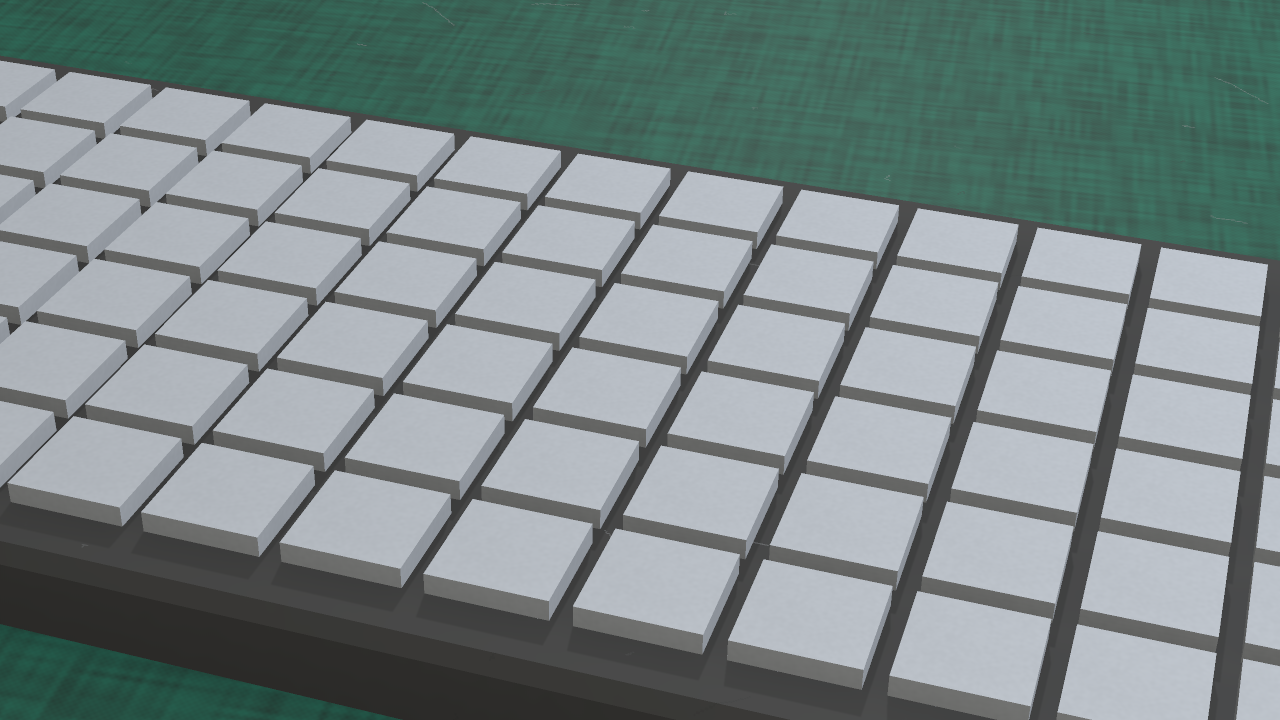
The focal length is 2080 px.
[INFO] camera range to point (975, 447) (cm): 27.5
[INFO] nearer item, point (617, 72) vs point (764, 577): point (764, 577)
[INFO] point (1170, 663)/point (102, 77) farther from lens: point (102, 77)
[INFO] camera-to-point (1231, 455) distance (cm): 27.4
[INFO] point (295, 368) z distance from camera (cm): 29.0
